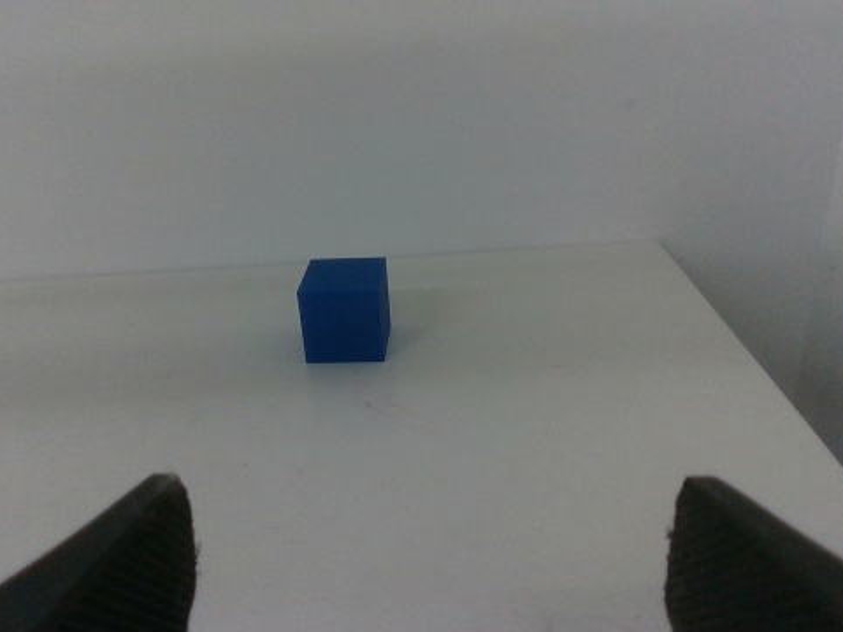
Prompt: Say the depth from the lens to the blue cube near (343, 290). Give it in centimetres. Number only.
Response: 46.8

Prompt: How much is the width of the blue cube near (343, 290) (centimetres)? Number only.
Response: 5.4

